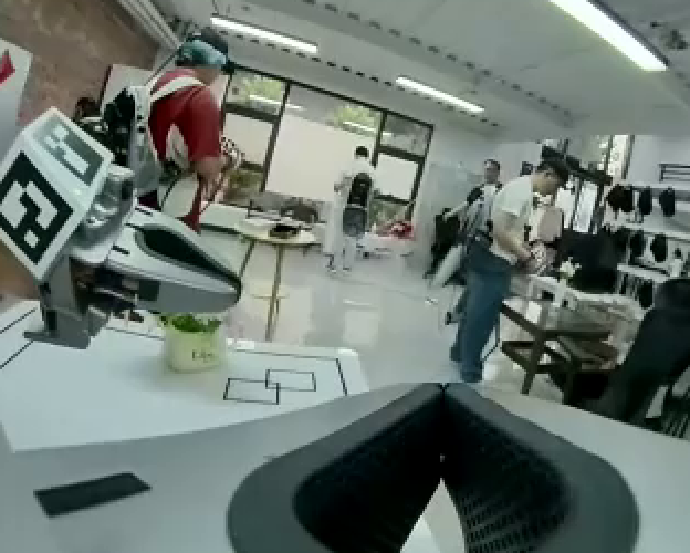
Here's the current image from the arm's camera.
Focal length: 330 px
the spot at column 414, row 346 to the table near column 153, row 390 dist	256 centimetres
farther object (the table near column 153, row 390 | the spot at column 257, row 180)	the spot at column 257, row 180
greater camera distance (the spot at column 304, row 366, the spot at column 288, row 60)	the spot at column 288, row 60
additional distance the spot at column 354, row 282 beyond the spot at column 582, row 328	261 centimetres
